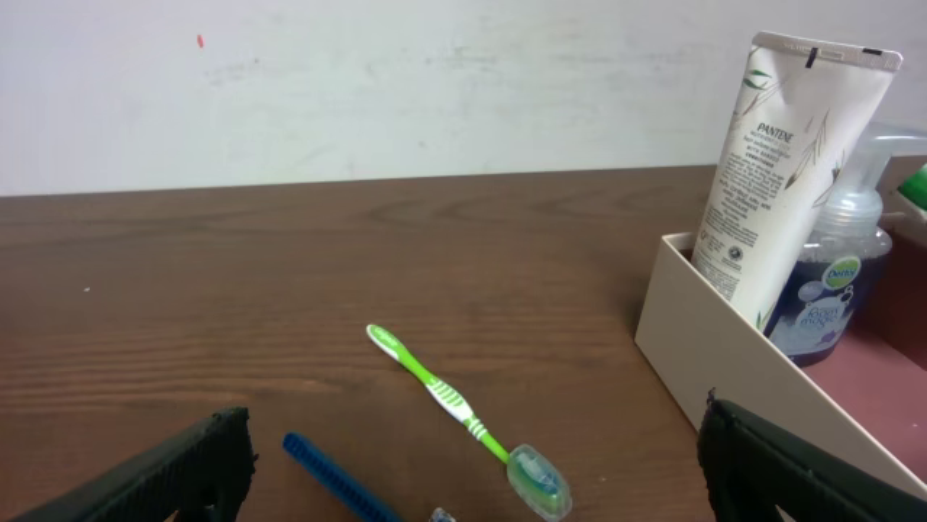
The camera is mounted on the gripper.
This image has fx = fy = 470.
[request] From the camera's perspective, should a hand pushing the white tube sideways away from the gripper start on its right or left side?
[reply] left
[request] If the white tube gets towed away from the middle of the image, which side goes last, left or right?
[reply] left
